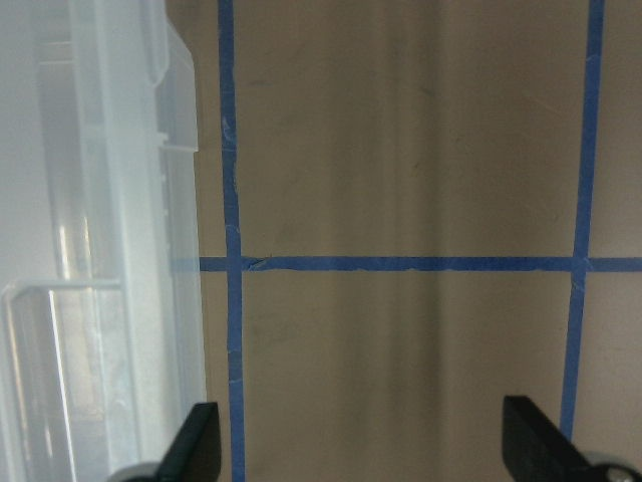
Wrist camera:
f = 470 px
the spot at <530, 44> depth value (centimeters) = 30
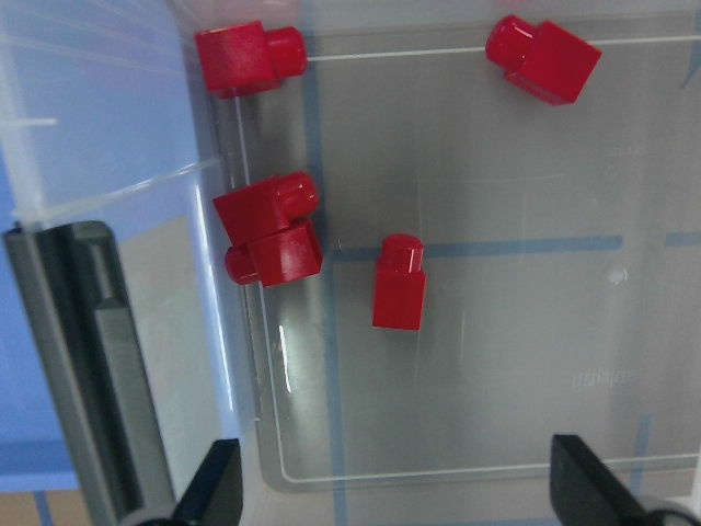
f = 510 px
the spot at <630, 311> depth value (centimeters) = 36
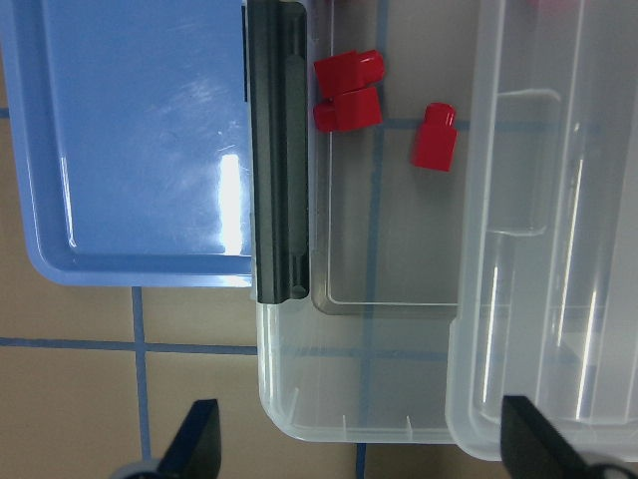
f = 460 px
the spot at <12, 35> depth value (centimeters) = 40
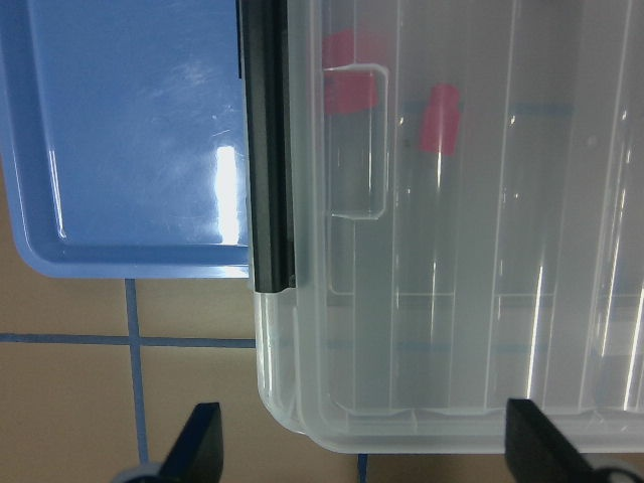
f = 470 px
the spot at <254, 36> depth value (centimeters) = 24
